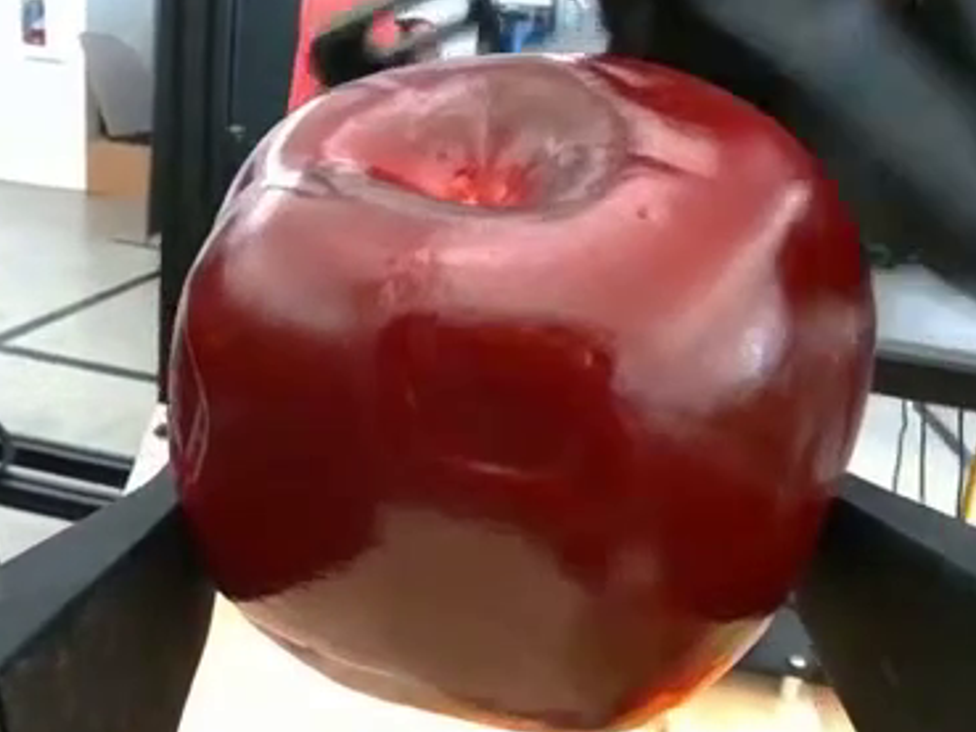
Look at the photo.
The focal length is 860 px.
For a two-finger grasp, how wide is the red apple at (x=522, y=352)? [centimeters] Answer in a sentence. It measures about 6.6 cm.
